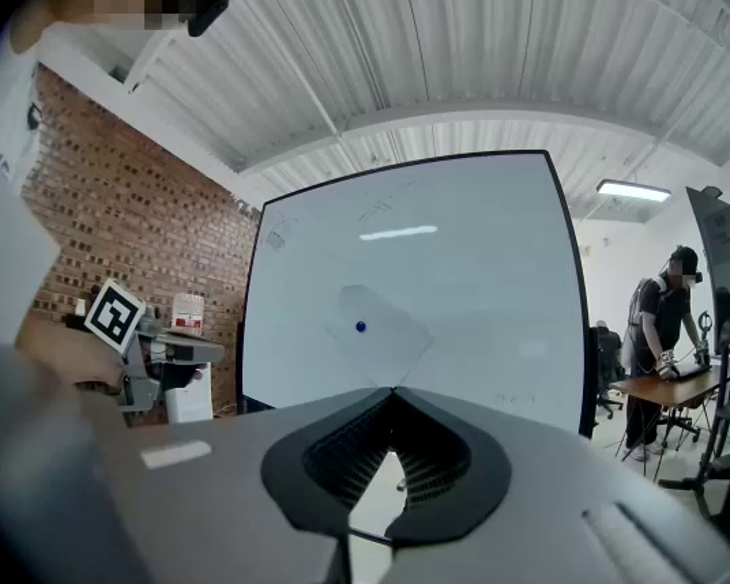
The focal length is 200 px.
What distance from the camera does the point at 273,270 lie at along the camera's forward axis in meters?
0.814

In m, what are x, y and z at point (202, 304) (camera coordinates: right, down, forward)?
(-1.433, 0.110, 1.599)

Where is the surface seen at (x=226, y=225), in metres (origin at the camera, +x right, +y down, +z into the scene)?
(-1.574, -0.736, 2.083)

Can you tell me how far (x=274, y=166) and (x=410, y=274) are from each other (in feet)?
8.027

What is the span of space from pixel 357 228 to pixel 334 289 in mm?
215

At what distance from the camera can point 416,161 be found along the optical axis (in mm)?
617

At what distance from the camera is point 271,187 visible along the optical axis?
2522 mm

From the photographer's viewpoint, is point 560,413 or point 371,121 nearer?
point 560,413

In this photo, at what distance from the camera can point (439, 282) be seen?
51.7 cm

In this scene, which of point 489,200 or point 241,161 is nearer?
point 489,200

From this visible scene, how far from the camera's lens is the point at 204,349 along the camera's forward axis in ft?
0.760

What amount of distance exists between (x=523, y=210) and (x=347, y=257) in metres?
0.543

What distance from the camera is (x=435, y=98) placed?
3.842 feet

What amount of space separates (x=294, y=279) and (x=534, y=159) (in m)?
0.905

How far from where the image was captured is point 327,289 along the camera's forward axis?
2.203 ft

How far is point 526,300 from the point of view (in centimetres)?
41.0

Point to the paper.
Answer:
[395,339]

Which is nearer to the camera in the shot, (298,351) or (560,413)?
(560,413)
